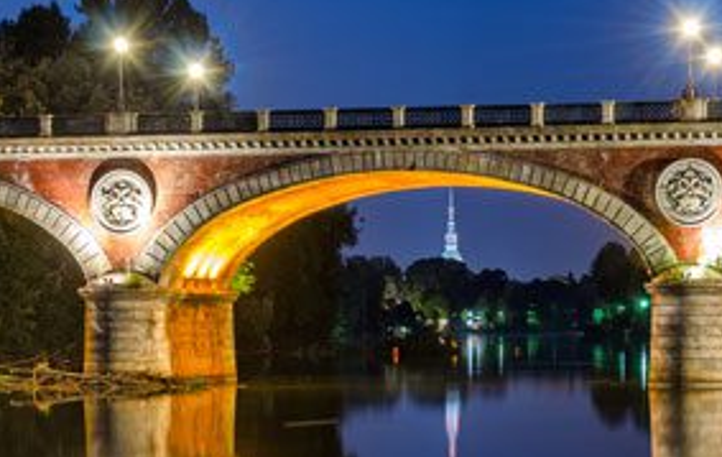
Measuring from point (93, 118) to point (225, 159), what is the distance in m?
4.37

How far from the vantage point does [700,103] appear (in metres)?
47.6

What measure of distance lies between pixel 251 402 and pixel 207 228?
667 cm

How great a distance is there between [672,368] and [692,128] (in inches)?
256

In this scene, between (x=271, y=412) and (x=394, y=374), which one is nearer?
(x=271, y=412)

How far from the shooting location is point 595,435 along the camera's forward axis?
117 ft

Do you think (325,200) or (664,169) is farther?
(325,200)

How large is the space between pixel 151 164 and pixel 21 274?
17499mm

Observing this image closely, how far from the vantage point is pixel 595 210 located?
4828 cm

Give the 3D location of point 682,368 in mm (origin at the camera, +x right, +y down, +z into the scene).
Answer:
(8645, 3790, 48126)

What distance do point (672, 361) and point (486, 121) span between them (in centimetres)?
824

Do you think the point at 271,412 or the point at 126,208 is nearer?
the point at 271,412

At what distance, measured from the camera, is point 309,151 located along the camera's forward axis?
161ft

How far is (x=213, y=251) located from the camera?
55.2m

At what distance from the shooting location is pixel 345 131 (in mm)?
48983

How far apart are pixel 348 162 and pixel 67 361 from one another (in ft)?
68.9

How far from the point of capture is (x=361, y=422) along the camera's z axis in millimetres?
39474

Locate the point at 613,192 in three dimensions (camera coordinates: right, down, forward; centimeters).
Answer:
(681, -96, 4820)

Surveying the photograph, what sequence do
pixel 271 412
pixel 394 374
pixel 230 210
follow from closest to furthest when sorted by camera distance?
pixel 271 412 → pixel 230 210 → pixel 394 374

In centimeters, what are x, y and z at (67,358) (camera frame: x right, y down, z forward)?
(-1131, 502, 6710)

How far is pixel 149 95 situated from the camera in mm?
72297

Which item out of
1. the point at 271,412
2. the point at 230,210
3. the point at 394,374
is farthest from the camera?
the point at 394,374

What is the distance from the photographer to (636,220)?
47886 mm
